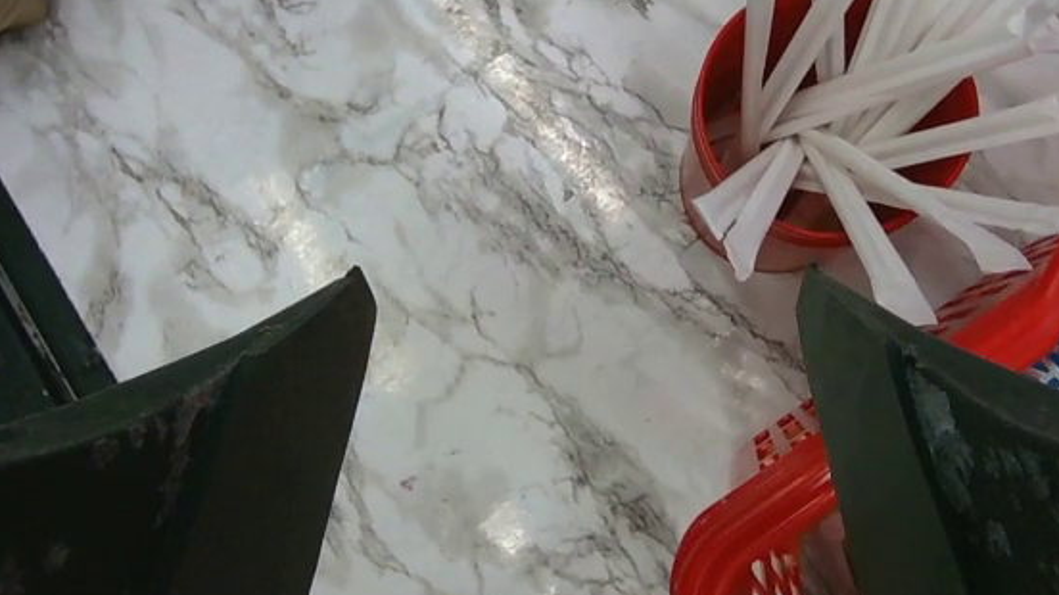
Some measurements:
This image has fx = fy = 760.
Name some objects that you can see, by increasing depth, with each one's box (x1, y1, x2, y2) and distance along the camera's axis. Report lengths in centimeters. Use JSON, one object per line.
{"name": "white wrapped straw", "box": [800, 132, 1030, 273], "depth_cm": 22.3}
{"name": "white wrapped straw", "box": [802, 144, 936, 324], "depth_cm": 23.2}
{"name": "white wrapped straw", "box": [723, 140, 802, 280], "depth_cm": 23.4}
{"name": "white wrapped straw", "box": [693, 146, 779, 240], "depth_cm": 24.8}
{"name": "white wrapped straw", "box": [765, 33, 1030, 140], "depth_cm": 27.0}

